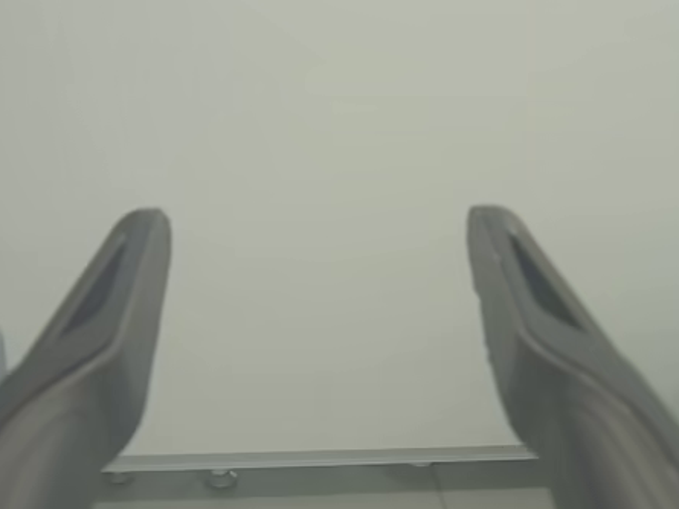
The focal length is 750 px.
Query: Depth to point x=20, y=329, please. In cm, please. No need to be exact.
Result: 73
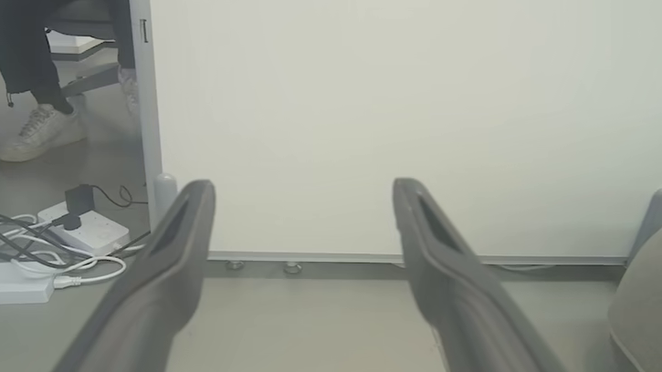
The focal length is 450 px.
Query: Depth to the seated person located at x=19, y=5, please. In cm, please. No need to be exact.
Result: 117
